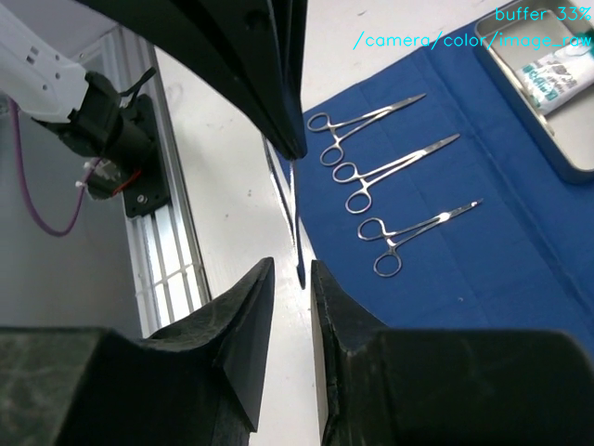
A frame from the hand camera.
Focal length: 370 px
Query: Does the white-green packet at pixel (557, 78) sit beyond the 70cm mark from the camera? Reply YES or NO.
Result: NO
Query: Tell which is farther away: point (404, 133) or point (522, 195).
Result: point (404, 133)
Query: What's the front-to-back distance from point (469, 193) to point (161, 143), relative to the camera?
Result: 16.1cm
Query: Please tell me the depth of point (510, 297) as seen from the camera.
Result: 32.8cm
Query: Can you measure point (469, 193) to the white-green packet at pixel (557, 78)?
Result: 13.8cm
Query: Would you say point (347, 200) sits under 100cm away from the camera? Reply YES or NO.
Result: YES
